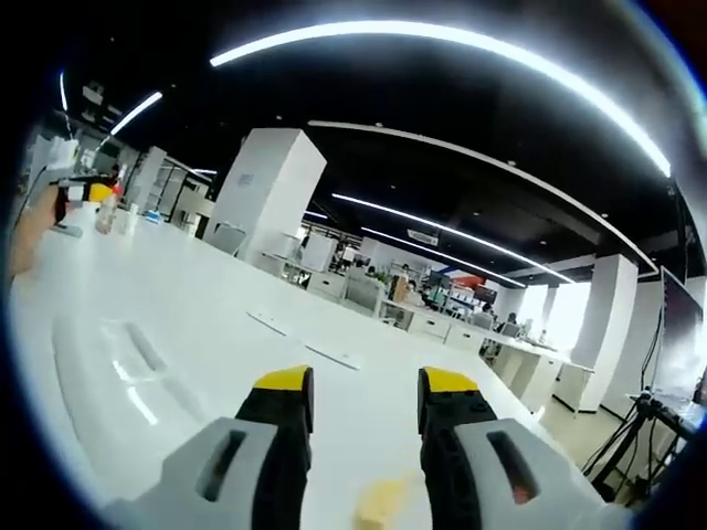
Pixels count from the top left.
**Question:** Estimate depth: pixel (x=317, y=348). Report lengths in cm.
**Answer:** Maybe 47.5cm.

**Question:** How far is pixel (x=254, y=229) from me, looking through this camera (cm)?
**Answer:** Estimated at 280.5cm.

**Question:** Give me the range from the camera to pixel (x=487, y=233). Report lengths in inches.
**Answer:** Maybe 170.2in.

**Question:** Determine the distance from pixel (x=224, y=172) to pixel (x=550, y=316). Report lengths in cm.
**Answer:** Around 728.3cm, point to point.

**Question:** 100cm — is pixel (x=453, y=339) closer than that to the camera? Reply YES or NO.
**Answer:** NO

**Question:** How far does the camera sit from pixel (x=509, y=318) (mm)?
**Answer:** I'd estimate 4263mm.

